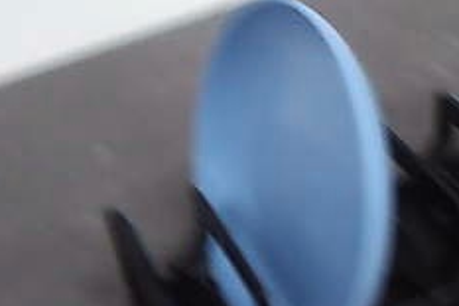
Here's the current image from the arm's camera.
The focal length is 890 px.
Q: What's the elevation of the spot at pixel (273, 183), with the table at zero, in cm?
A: Around 7.1 centimetres.
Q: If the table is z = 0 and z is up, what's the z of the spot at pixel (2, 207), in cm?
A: Around 0.0 centimetres.
